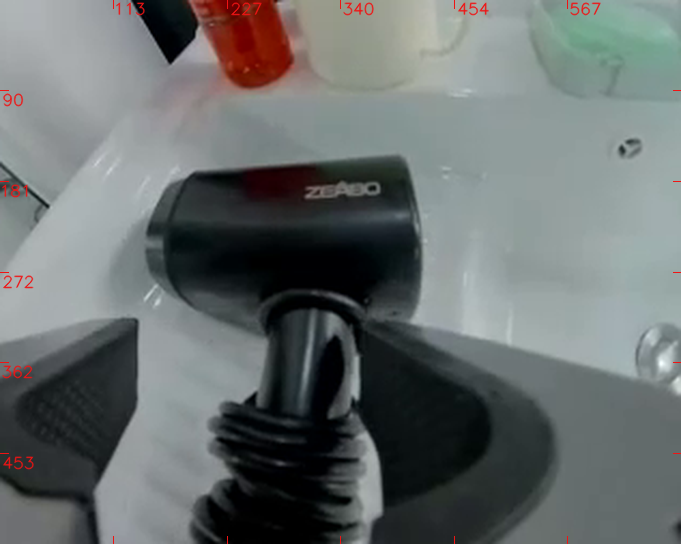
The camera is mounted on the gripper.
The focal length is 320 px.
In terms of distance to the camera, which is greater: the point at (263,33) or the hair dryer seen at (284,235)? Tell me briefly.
The point at (263,33) lies farther out.
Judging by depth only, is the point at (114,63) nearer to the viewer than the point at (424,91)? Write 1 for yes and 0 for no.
0
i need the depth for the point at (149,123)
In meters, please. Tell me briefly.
0.193 meters.
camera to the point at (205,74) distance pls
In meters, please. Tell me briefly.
Approximately 0.211 meters.
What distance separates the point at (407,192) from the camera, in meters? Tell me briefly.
About 0.130 meters.
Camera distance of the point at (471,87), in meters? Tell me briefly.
I'd say 0.168 meters.
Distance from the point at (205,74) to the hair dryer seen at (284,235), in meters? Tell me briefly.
0.186 meters or so.
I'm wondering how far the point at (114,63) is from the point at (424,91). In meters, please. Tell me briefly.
I get 0.350 meters.
